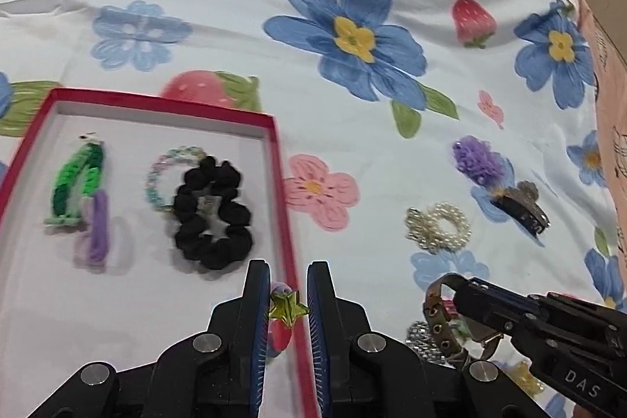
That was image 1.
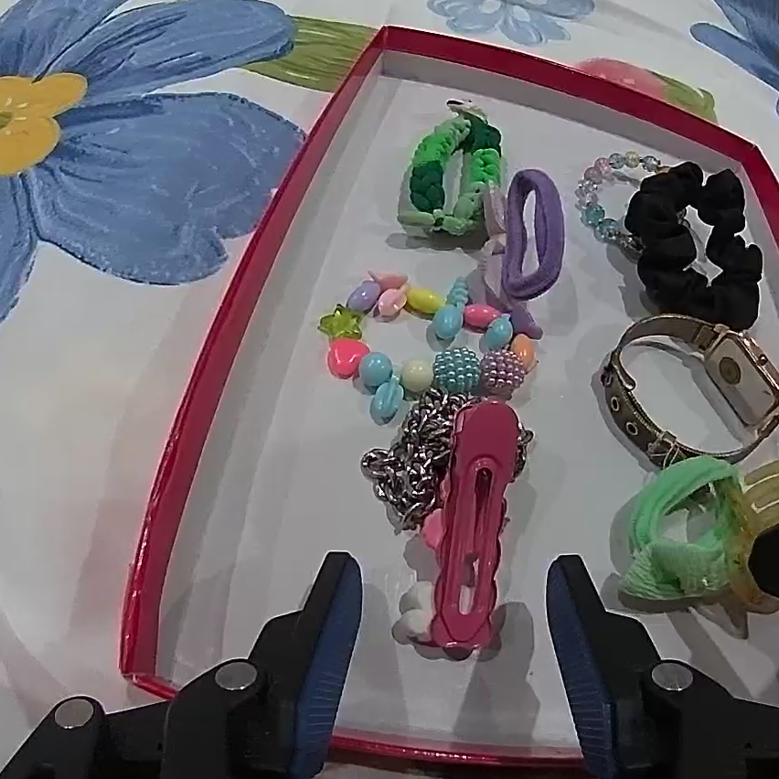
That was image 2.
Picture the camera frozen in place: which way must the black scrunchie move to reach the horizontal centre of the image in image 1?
right

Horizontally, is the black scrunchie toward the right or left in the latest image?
right

